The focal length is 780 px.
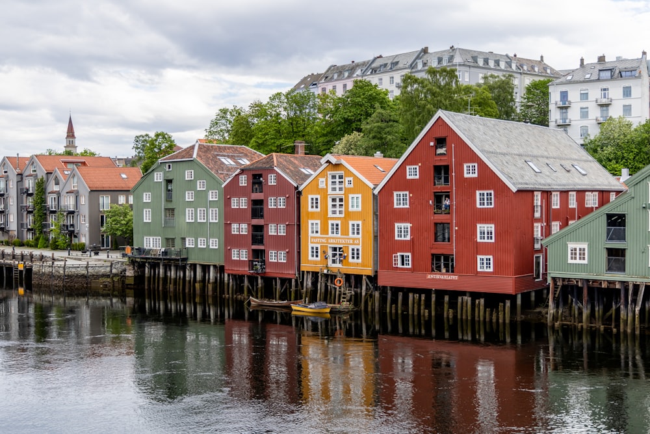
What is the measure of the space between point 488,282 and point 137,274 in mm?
39112

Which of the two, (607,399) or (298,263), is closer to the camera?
(607,399)

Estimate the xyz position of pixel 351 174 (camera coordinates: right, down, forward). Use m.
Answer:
(2.03, -3.17, 58.34)

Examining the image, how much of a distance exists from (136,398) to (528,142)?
35.6 m

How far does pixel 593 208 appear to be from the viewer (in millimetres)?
57969

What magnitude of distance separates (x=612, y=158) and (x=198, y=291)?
43.0 m

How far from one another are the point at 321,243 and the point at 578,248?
2056 centimetres

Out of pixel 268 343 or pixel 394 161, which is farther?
pixel 394 161

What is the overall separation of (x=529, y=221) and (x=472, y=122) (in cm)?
838

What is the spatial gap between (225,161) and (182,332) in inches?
989

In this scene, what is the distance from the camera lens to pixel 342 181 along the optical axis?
59.0 m

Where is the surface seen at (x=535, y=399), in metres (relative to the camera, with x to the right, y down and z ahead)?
(9.18, 7.94, 33.91)

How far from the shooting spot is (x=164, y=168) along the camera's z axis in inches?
2948

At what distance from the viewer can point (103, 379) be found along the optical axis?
38.9 metres

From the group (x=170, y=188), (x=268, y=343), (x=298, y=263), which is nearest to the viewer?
(x=268, y=343)

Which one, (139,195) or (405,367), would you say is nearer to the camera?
(405,367)

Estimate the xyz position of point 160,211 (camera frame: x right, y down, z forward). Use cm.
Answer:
(-1588, -56, 7488)

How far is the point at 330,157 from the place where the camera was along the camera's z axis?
58.4 metres

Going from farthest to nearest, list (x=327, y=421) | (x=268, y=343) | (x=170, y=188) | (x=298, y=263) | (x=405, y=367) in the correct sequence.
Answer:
(x=170, y=188)
(x=298, y=263)
(x=268, y=343)
(x=405, y=367)
(x=327, y=421)

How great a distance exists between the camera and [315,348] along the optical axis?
1786 inches

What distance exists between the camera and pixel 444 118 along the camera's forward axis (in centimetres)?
5206

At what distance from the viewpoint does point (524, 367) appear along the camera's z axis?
1548 inches

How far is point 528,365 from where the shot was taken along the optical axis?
39812 mm
